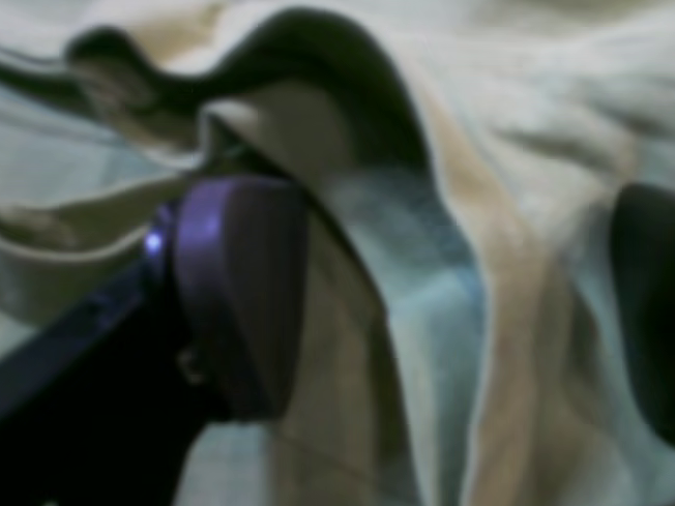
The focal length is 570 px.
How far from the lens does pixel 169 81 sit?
108 millimetres

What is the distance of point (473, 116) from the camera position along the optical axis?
0.094 meters

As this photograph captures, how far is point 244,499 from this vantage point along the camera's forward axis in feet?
0.399

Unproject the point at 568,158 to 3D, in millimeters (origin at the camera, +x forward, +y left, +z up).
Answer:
(89, -38, 16)

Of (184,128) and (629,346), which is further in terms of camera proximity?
(184,128)

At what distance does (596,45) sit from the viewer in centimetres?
10.6

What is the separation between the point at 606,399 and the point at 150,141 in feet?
0.300

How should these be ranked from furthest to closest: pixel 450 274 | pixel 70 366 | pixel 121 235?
pixel 121 235 → pixel 450 274 → pixel 70 366

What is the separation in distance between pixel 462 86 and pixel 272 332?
0.169ft

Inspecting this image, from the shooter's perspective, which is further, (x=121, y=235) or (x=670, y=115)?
(x=121, y=235)

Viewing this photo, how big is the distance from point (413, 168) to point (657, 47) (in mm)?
50

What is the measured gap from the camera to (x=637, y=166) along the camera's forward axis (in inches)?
3.40

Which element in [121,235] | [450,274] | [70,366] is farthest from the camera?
[121,235]

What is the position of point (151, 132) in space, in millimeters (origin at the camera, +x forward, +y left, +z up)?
(112, 32, 21)

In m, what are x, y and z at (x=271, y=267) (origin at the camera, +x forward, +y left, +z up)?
(0.089, 0.009, -0.002)

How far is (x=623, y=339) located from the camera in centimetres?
8.5

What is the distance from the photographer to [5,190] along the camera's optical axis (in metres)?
0.133

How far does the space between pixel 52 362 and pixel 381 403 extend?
61 millimetres

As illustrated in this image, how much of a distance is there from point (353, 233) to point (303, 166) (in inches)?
0.57

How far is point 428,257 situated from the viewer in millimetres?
94

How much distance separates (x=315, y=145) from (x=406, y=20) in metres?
0.043

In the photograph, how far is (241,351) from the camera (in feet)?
0.264

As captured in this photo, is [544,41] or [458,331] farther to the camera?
[544,41]
